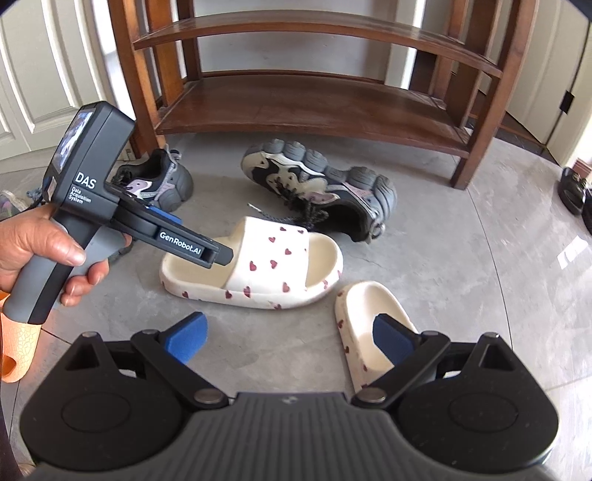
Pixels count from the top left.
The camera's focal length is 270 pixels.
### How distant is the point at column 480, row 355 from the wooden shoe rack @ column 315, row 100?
Approximately 58.0 cm.

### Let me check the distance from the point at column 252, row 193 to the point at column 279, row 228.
Approximately 17.0 cm.

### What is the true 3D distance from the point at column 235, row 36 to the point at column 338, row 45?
Approximately 29.7 cm.

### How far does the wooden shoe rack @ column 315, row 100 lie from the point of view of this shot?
Approximately 52.7 cm.

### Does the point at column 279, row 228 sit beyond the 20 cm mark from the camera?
Yes.

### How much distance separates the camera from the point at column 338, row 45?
Approximately 61.6 cm.

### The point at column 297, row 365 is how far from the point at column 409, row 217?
Approximately 32.4 cm.

